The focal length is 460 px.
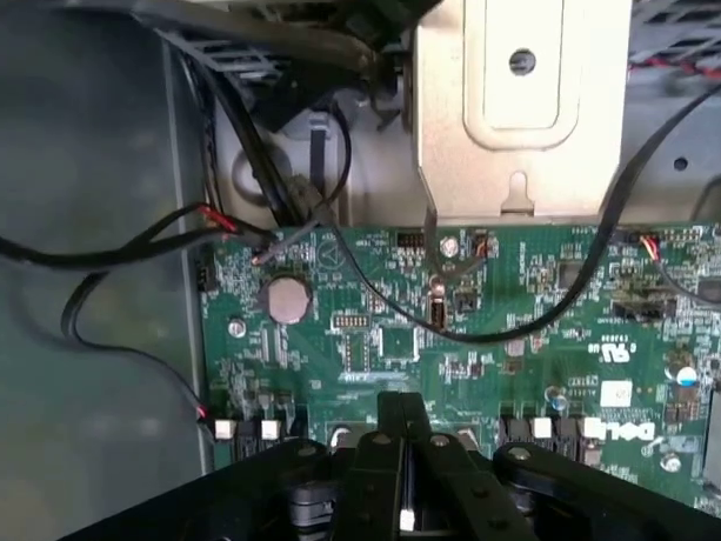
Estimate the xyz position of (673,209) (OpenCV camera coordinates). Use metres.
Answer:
(0.140, -0.027, 0.204)

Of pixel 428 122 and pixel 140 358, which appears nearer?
pixel 428 122

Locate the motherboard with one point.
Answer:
[458, 349]

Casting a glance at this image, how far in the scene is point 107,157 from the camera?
15.2 cm

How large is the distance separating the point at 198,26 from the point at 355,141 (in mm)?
113

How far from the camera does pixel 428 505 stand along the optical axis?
0.099 metres

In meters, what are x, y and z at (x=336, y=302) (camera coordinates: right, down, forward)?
(-0.010, 0.014, 0.207)

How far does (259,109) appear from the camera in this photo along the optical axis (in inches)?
7.67

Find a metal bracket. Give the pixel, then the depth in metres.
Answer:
(523, 97), 0.109 metres

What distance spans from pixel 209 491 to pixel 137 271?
10.0 centimetres

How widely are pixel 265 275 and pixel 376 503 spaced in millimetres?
140

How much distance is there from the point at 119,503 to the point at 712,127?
274mm

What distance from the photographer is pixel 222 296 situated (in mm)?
211

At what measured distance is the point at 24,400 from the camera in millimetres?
111

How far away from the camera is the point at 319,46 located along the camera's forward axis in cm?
10.5

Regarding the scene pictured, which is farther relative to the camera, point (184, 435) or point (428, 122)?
point (184, 435)

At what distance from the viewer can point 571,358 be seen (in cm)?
20.3

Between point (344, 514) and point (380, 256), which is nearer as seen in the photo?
point (344, 514)

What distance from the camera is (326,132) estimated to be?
20.9 centimetres
